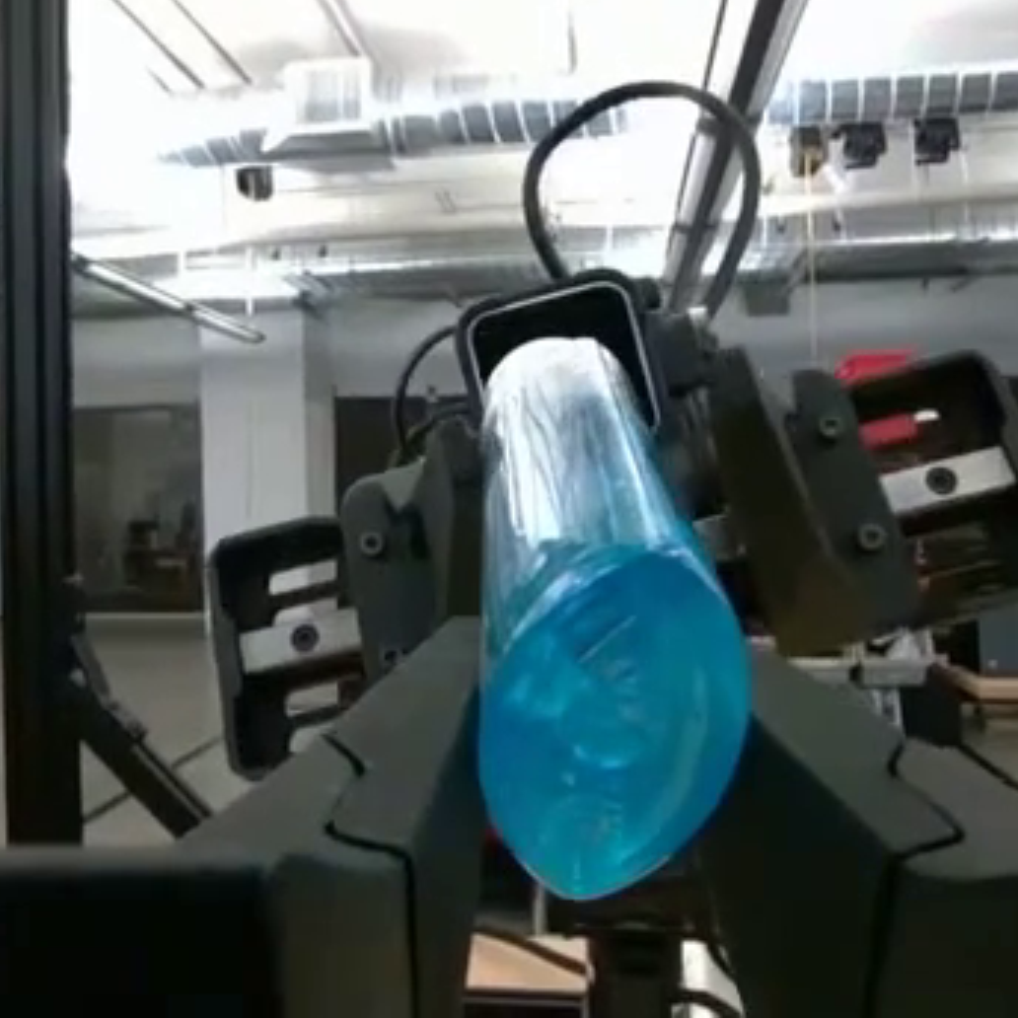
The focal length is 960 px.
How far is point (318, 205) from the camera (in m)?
4.514
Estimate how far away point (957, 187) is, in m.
4.198
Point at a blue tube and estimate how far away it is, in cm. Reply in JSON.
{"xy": [614, 688], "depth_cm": 7.5}
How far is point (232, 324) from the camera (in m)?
5.018
